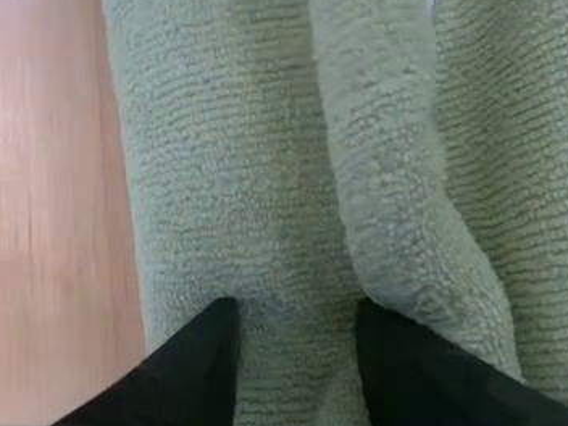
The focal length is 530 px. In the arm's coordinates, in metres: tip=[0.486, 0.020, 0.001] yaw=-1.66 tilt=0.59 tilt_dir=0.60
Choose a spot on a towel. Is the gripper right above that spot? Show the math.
Towel: pixel (486, 165)
Where the gripper would land: (307, 334)
Gap right in the picture ~ 0.035 m
Gap up in the picture ~ 0.033 m
Picture right, in the arm's axes = (cos(yaw), sin(yaw)) = (cos(-1.66), sin(-1.66)) = (-0.089, -0.996)
Picture up, in the arm's axes = (-sin(yaw), cos(yaw)) = (0.996, -0.089)
Move = gap right * picture right + gap up * picture up = 0.035 * (-0.089, -0.996) + 0.033 * (0.996, -0.089) = (0.030, -0.038) m
Goal = tip + move = (0.486, 0.020) + (0.030, -0.038) = (0.516, -0.018) m
Distance to move = sqrt(0.030**2 + (-0.038)**2) = 0.048 m
Lined up (within 0.02 m)? 0.048 >= 0.02, so no
